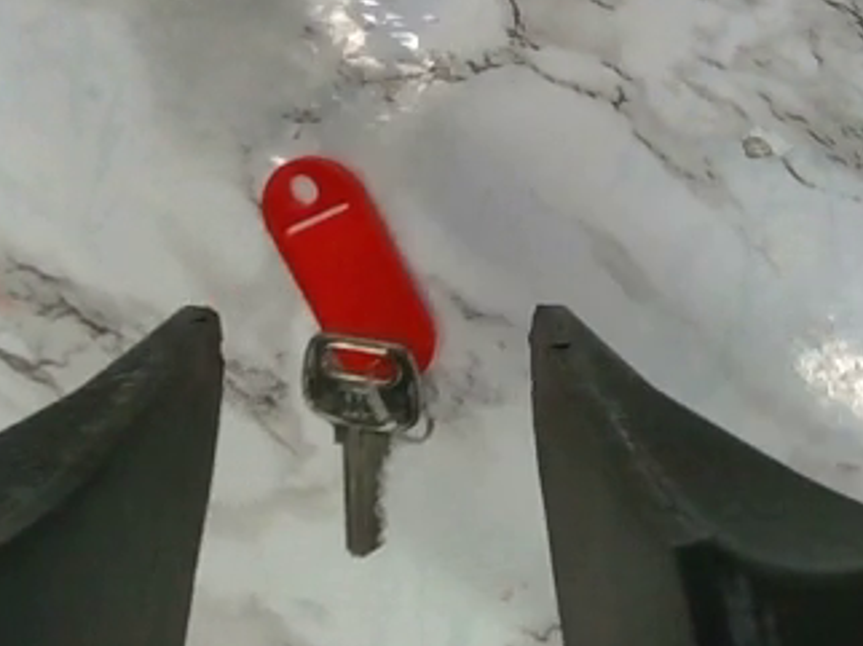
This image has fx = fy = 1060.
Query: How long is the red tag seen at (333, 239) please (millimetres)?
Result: 39
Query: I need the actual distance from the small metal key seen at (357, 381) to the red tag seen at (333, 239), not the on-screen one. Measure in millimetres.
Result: 29
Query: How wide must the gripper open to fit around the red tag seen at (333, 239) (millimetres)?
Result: 20
